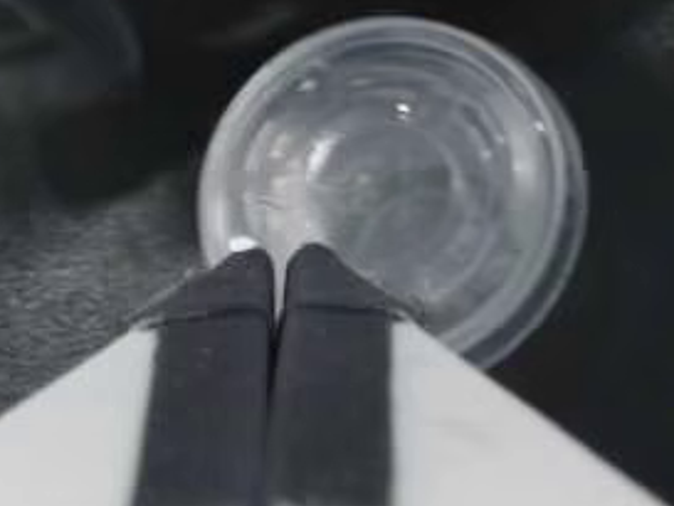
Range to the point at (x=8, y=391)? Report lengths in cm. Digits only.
21.9

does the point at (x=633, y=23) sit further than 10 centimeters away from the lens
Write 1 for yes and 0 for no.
1

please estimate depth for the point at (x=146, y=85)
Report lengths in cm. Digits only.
22.7

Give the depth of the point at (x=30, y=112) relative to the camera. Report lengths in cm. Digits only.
23.0

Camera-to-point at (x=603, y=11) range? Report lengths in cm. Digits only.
21.6

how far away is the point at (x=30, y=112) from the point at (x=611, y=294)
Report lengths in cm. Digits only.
8.8

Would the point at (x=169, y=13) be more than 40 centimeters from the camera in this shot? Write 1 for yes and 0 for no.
0

